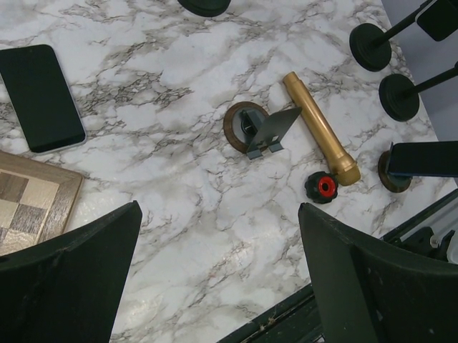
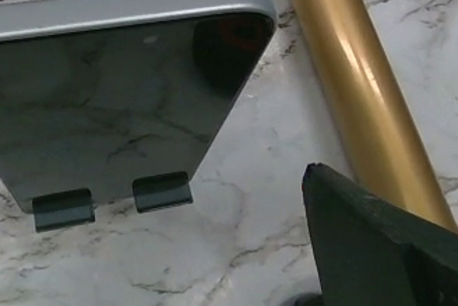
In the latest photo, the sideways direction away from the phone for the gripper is right.
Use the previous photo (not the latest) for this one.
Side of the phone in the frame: left.
